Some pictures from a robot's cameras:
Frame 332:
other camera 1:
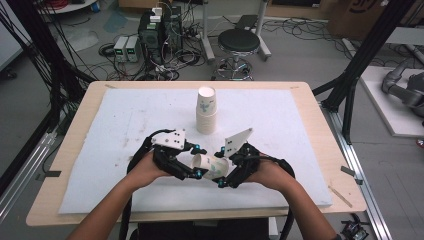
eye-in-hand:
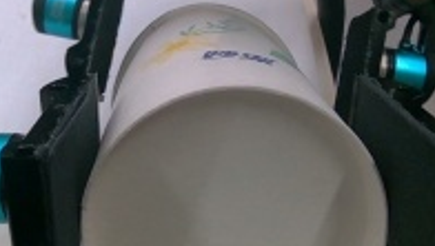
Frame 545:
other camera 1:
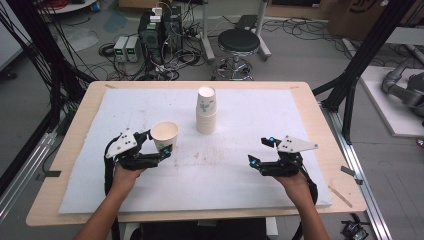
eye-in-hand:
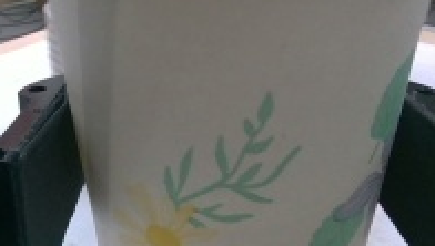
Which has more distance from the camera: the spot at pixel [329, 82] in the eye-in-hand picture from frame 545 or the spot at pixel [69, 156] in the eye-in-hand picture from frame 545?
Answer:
The spot at pixel [69, 156] in the eye-in-hand picture from frame 545
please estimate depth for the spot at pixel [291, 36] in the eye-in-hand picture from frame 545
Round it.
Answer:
6 centimetres
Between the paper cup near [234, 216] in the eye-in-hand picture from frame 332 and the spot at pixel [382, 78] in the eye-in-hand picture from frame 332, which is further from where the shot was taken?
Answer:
The spot at pixel [382, 78] in the eye-in-hand picture from frame 332
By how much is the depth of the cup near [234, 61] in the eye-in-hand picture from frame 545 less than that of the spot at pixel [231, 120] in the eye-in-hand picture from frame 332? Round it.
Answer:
2 centimetres
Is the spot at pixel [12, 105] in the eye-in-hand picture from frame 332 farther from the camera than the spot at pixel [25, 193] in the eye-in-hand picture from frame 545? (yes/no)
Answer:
Yes
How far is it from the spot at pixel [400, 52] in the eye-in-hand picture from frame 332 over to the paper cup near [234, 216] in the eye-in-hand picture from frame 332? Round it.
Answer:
8 centimetres
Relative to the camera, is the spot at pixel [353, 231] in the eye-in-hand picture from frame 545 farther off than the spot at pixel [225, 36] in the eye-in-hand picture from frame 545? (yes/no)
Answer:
Yes
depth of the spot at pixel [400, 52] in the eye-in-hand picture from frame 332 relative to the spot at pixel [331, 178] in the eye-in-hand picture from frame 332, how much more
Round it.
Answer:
5 centimetres
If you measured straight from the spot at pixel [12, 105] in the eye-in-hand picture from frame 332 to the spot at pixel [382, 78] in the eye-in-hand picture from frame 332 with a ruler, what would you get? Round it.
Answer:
20 centimetres
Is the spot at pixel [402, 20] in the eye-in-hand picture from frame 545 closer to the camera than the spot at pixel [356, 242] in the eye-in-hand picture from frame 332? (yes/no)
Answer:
Yes
